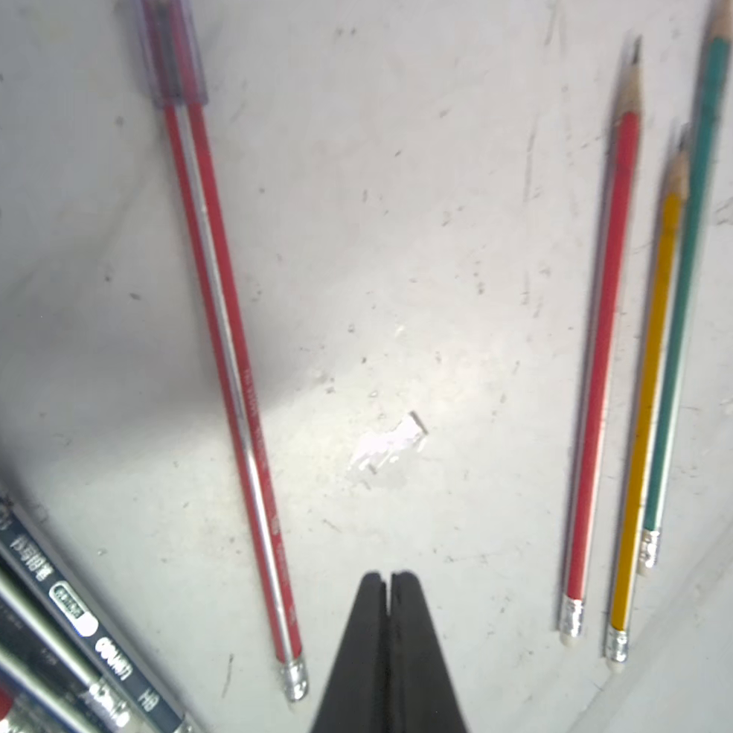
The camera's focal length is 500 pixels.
How far forward, along the gripper's axis, is the green pencil @ <722, 21> from the tips of the jaws? Report lengths in cm. Answer in JSON. -> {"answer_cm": 10.6}
What's the planar correction from the current tool axis to the green pencil @ <722, 21>? Report lengths in cm. Answer in JSON. Count right and down as positive. -> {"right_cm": 9.5, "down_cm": -9.4}
How big is the gap between the gripper tips and the red pencil @ <627, 106>? Report lengths in cm. Answer in JSON. -> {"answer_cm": 13.3}
How far would the fingers have to move in a straight line to touch the yellow pencil @ <677, 173>? Report lengths in cm. Answer in JSON. -> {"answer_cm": 13.8}
